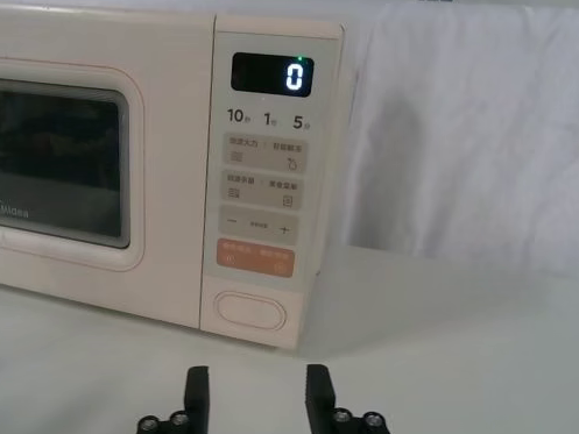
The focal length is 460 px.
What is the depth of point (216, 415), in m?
0.314
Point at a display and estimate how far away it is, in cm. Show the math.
Pixel: (274, 75)
Edge pixels: (232, 72), (311, 77)
Apparent size = sqrt((311 - 232)^2 + (77 - 72)^2) = 79 px
True size: about 5.1 cm
Depth = focal length * true size / apparent size = 460 * 5.1 / 79 = 29.7 cm
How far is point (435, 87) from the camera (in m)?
0.579
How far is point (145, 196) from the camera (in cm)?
35.0
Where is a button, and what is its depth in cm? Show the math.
Pixel: (242, 308)
Edge pixels: (216, 304), (284, 318)
Apparent size = sqrt((284 - 216)^2 + (318 - 304)^2) = 69 px
True size: about 5.5 cm
Depth = focal length * true size / apparent size = 460 * 5.5 / 69 = 36.7 cm
